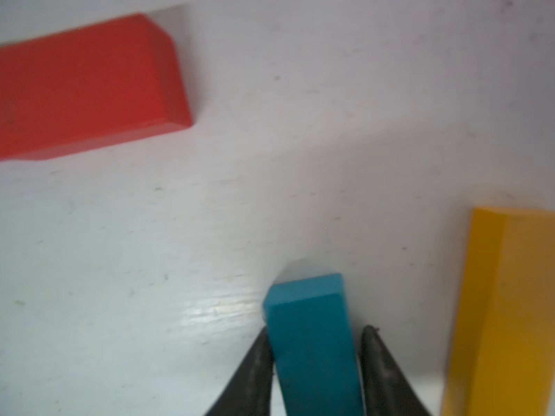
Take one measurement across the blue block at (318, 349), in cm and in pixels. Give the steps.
Real span ≈ 2.7 cm
Endpoints: (274, 357), (353, 343)
Span in pixels = √((353 − 274)² + (357 − 343)²) = 80 px
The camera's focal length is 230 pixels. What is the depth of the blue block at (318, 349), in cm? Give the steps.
Depth = focal length × real span ÷ span in pixels = 230 × 2.7 ÷ 80 = 7.8 cm
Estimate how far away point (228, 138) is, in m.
0.08
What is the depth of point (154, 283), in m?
0.09
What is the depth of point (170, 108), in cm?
7.3
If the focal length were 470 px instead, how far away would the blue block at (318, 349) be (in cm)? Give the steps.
Depth = focal length × real span ÷ span in pixels = 470 × 2.7 ÷ 80 = 15.9 cm
